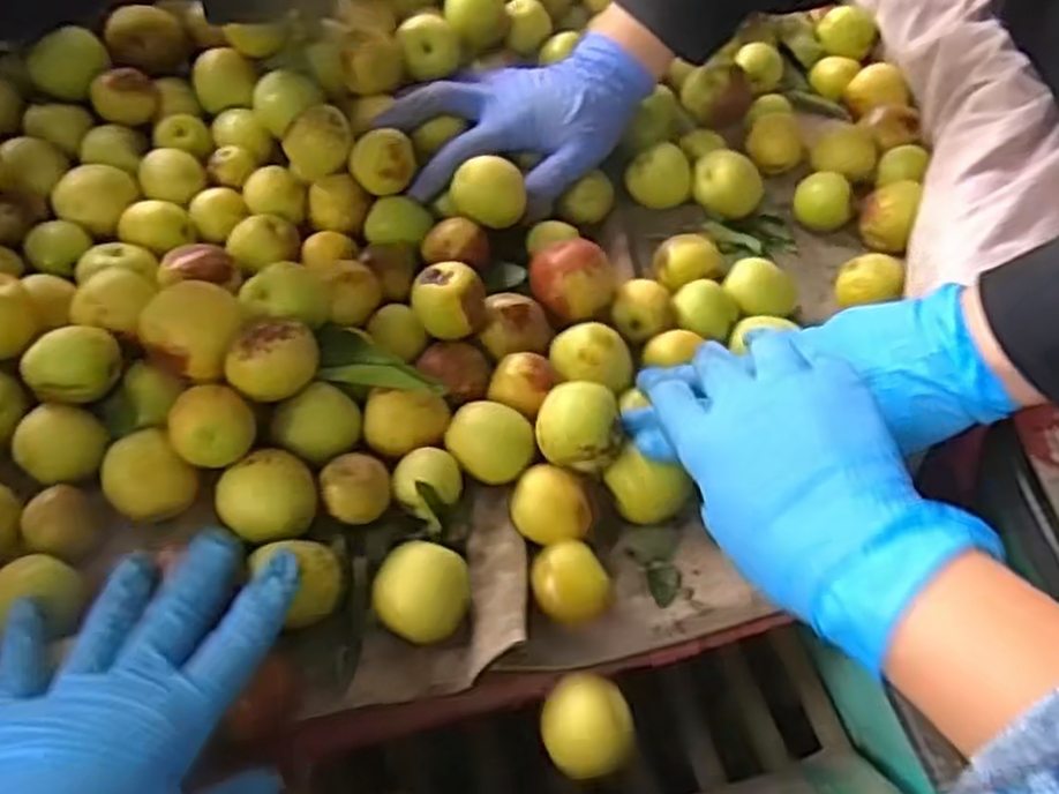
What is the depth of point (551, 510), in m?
0.385
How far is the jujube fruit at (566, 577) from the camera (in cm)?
37.9
